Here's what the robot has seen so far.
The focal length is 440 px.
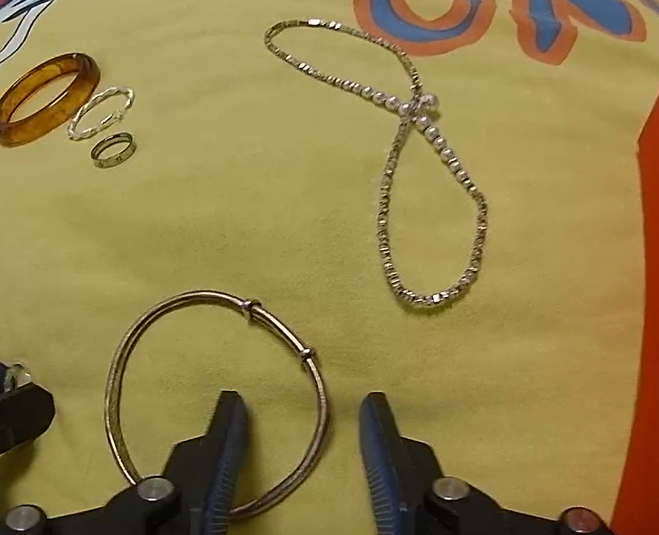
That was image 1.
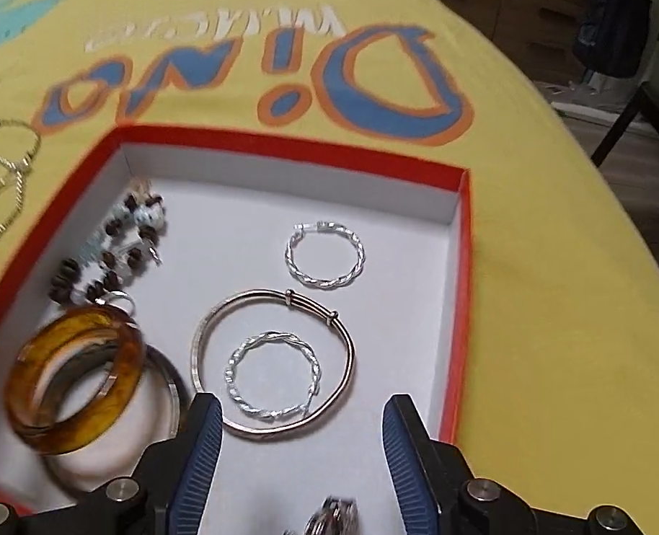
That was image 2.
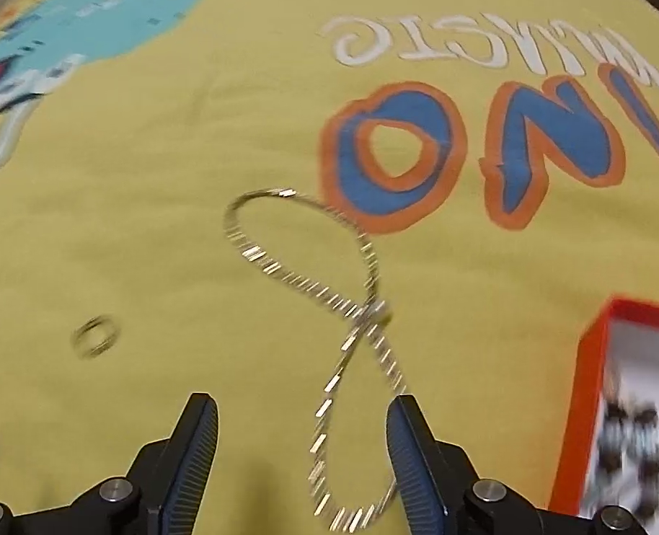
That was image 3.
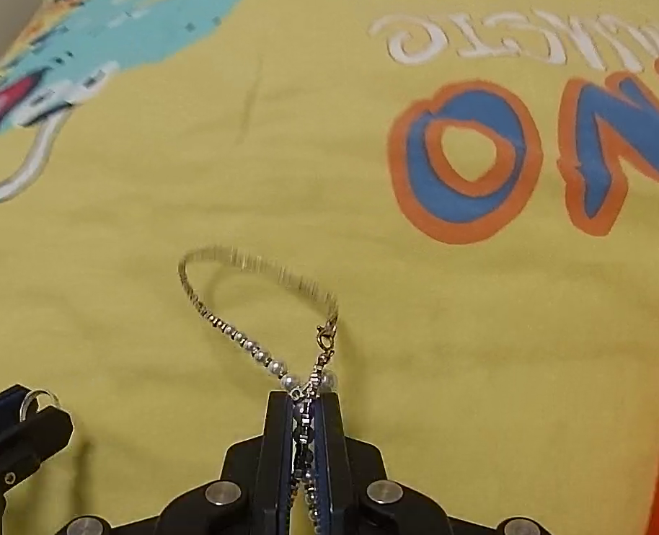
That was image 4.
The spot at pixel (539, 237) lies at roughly 180 mm from the camera.
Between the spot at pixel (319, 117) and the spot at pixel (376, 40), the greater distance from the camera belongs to the spot at pixel (376, 40).
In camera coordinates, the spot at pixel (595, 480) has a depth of 121 mm.
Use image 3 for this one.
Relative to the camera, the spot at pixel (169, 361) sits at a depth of 182 mm.
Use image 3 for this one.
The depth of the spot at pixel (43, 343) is 197 mm.
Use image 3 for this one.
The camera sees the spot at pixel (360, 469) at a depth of 150 mm.
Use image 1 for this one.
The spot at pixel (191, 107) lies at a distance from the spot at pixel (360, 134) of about 78 mm.
